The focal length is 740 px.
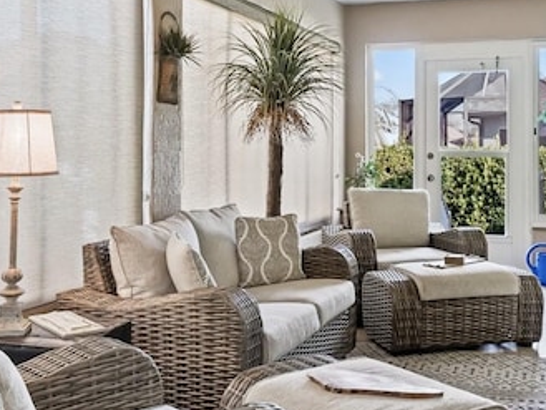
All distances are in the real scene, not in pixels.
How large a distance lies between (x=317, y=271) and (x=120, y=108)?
1.41 m

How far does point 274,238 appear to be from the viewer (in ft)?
13.0

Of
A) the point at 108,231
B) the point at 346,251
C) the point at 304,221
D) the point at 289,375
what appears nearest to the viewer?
the point at 289,375

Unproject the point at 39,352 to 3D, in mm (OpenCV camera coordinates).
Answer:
(-733, 459, 2421)

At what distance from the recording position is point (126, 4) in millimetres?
3641

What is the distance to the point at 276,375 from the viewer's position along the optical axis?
7.95 ft

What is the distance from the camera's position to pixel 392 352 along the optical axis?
4.31 metres

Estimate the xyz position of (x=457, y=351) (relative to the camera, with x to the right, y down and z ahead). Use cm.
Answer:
(108, 85, 435)

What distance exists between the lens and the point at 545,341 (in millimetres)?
4570

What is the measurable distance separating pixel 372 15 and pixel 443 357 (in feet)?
12.5

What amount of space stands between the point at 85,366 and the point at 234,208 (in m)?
2.25

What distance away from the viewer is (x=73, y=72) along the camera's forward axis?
10.7ft

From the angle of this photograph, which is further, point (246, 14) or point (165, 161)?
point (246, 14)

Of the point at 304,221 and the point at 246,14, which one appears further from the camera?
the point at 304,221

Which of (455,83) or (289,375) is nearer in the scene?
(289,375)

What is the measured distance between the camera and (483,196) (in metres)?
6.75

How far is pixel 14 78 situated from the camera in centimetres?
291

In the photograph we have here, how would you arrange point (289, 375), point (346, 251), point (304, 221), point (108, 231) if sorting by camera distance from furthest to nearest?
point (304, 221)
point (346, 251)
point (108, 231)
point (289, 375)

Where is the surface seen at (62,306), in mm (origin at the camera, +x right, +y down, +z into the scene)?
(-860, 409, 3131)

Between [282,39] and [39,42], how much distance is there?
169cm

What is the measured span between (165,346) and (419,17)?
4783mm

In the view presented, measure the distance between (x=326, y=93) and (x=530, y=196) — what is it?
2.06m

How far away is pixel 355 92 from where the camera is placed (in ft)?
23.2
